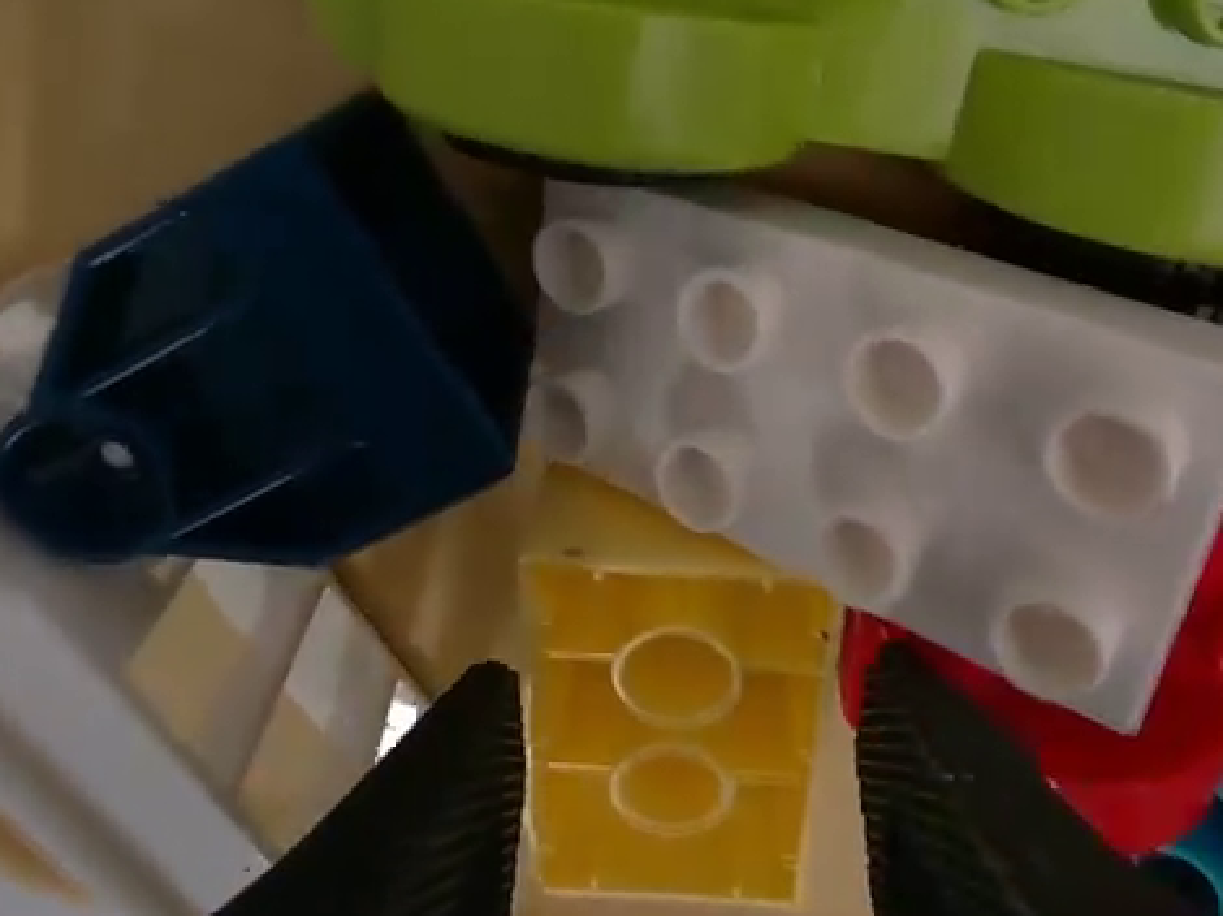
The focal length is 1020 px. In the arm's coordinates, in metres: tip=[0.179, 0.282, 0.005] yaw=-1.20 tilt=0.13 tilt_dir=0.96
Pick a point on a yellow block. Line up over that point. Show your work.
Yellow block: at (675, 735)
Going straight down, the gripper lands at: (697, 670)
Gap right in the image ≈ -0.002 m
Gap up in the image ≈ -0.009 m
Image right, in the arm's axes = (cos(yaw), sin(yaw)) = (cos(-1.20), sin(-1.20)) = (0.362, -0.932)
Image up, in the arm's axes = (-sin(yaw), cos(yaw)) = (0.932, 0.362)
Move = gap right · image right + gap up · image up = -0.002 · (0.362, -0.932) + (-0.009) · (0.932, 0.362) = (-0.009, -0.001) m
Target = tip + move = (0.179, 0.282) + (-0.009, -0.001) = (0.170, 0.281) m
Length of the move = √((-0.009)² + (-0.001)²) = 0.009 m
Lined up to begin with (within 0.02 m)? 0.009 < 0.02, so yes
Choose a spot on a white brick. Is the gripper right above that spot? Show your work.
White brick: at (875, 396)
Going straight down, the gripper lands at: (697, 670)
Gap right in the image ≈ 0.015 m
Gap up in the image ≈ 0.033 m
Image right, in the arm's axes = (cos(yaw), sin(yaw)) = (cos(-1.20), sin(-1.20)) = (0.362, -0.932)
Image up, in the arm's axes = (-sin(yaw), cos(yaw)) = (0.932, 0.362)
Move = gap right · image right + gap up · image up = 0.015 · (0.362, -0.932) + 0.033 · (0.932, 0.362) = (0.036, -0.002) m
Target = tip + move = (0.179, 0.282) + (0.036, -0.002) = (0.215, 0.280) m
Length of the move = √(0.036² + (-0.002)²) = 0.036 m
Lined up (within 0.02 m)? 0.036 ≥ 0.02, so no
